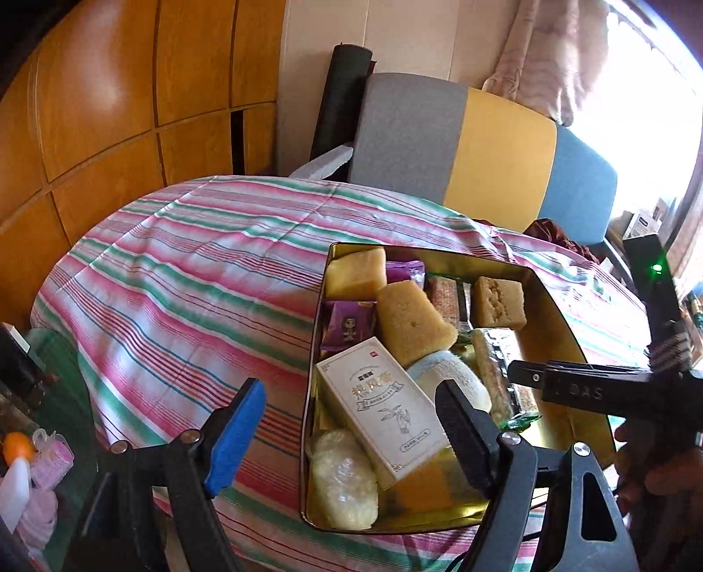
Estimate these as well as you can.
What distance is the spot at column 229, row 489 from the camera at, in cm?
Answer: 15.4
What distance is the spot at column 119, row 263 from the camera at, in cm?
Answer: 32.0
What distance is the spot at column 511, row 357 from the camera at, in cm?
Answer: 22.5
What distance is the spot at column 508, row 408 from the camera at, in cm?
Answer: 19.2
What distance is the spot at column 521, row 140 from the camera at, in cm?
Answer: 69.4
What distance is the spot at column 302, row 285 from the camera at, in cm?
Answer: 32.1
